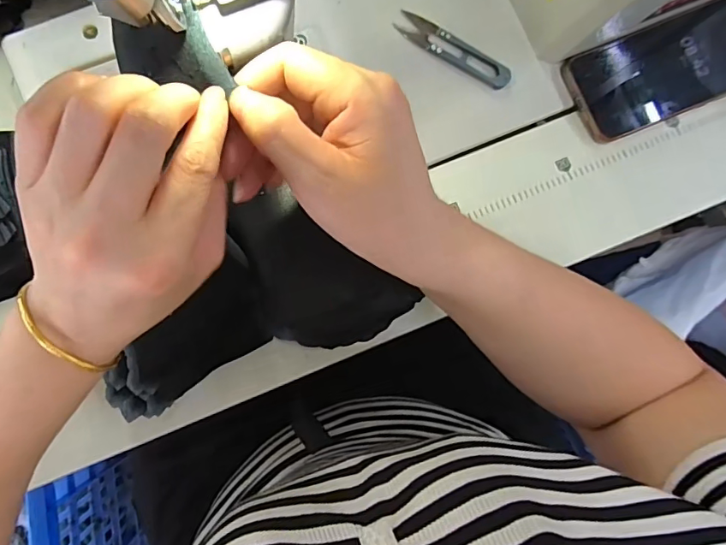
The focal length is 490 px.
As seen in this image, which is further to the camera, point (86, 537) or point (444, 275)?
point (86, 537)

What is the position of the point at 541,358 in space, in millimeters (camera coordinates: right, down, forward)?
(95, 46, 290)

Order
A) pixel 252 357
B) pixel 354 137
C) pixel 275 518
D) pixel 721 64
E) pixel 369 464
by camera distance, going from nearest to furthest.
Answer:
pixel 354 137 < pixel 275 518 < pixel 369 464 < pixel 252 357 < pixel 721 64

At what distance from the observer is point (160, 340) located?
0.312 m

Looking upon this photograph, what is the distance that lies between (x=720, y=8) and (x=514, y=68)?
0.685 ft

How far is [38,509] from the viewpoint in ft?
1.565

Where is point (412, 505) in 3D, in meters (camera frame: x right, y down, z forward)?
(0.020, 0.106, 0.240)

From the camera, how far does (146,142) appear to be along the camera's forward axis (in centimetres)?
15.5

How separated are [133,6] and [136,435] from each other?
0.992ft

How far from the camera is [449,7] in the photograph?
1.314 ft

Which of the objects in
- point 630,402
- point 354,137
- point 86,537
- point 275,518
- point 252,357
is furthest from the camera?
point 86,537

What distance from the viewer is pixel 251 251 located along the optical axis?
334mm

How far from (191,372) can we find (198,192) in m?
0.194

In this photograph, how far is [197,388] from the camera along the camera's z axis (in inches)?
14.43

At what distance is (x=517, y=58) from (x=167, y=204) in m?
0.350

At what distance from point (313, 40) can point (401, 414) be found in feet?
1.096

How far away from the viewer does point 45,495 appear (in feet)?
1.588

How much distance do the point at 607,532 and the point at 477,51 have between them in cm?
34.0

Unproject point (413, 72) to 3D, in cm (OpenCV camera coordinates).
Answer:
(4.0, -16.6, 39.8)

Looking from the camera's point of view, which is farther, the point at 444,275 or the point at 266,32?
the point at 444,275

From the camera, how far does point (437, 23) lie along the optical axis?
40.0 cm

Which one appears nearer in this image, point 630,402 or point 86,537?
point 630,402

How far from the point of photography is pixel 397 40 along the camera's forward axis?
39.5 centimetres
